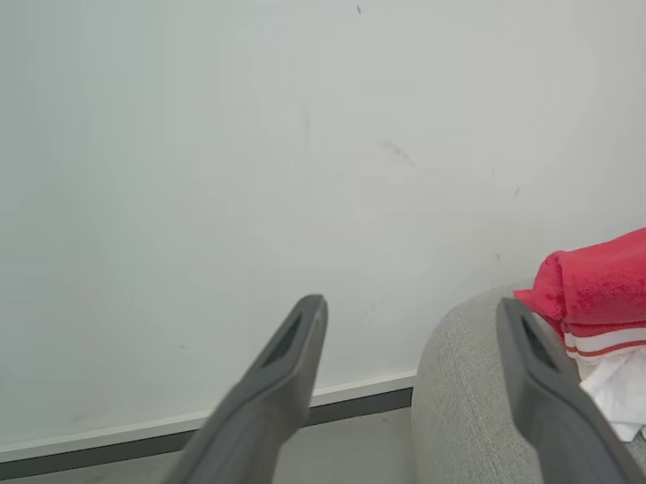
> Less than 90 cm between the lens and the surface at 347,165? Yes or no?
Yes.
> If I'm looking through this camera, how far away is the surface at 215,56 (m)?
0.499 m.
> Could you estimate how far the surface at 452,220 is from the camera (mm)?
564 mm.
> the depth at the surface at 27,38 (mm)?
500 mm.
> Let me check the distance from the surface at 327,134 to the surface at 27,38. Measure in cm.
31.9 cm.
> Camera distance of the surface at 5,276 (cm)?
60.9 cm.
